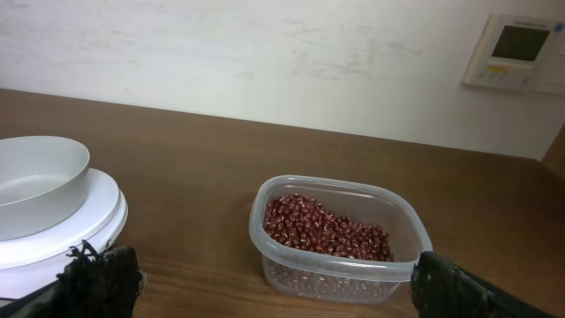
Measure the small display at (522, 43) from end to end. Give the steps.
True size ≈ 8.0 cm
Edge pixels: (498, 40), (542, 46)
Apparent size = sqrt((542 - 498)^2 + (46 - 40)^2) = 44 px
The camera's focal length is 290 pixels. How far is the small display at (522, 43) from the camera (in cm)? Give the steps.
Distance = focal length * true size / apparent size = 290 * 8.0 / 44 = 52.7 cm
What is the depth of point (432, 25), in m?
0.514
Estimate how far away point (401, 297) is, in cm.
28.5
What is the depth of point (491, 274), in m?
0.325
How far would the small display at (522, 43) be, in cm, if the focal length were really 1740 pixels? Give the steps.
Distance = focal length * true size / apparent size = 1740 * 8.0 / 44 = 316.4 cm
